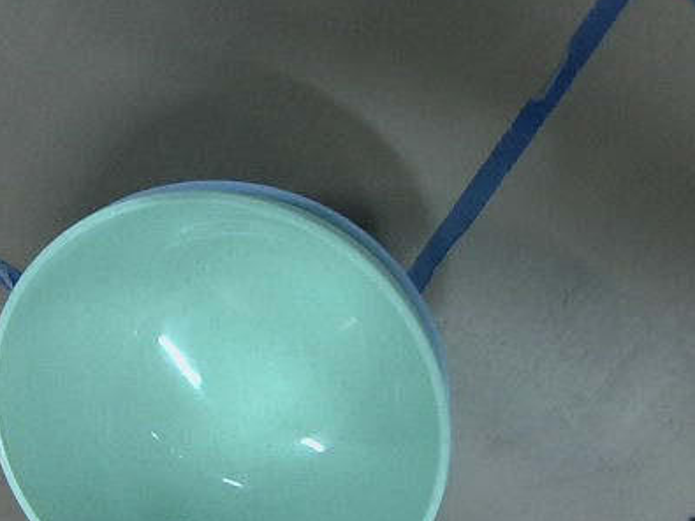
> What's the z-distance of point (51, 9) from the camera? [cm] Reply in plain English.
Its depth is about 31.0 cm.
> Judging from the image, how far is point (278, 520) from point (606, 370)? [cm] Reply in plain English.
Around 14.5 cm, point to point.
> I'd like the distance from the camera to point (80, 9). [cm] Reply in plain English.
Looks like 30.9 cm.
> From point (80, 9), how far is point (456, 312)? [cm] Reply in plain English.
Just about 18.7 cm.
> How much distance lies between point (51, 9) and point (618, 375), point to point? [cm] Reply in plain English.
Best guess: 26.7 cm.
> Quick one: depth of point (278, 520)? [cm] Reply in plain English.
The camera is 31.0 cm from point (278, 520).
